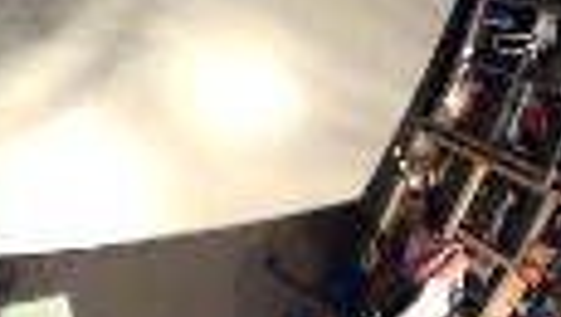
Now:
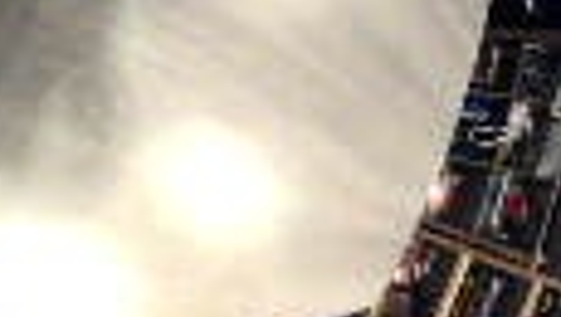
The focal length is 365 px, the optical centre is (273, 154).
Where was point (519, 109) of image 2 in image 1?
[546, 19]
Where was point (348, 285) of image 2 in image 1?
[341, 177]
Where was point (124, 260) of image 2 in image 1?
[105, 143]
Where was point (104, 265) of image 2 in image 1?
[88, 148]
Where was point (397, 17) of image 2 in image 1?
out of view
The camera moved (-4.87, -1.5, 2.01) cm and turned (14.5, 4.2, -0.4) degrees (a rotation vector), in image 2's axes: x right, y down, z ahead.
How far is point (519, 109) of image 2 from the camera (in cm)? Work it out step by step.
Same point in image 1: (546, 19)
Lens distortion: too large to triangulate
Depth ≈ 165.2 cm
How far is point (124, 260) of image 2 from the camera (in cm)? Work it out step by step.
Same point in image 1: (105, 143)
Lens distortion: too large to triangulate
Depth ≈ 23.0 cm
